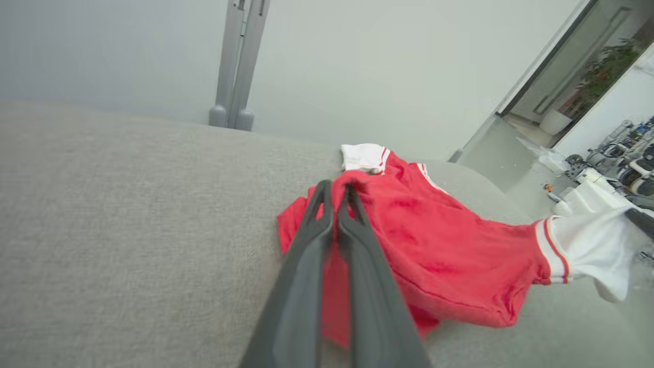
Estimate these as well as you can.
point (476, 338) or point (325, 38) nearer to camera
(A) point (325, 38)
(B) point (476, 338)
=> (B) point (476, 338)
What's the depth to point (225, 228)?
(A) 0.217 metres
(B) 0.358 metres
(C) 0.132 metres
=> (A) 0.217 metres
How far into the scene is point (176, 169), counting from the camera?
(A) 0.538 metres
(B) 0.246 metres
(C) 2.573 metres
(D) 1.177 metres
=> (B) 0.246 metres
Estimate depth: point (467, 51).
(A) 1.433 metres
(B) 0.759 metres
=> (B) 0.759 metres
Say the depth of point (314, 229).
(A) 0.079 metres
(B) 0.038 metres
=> (A) 0.079 metres
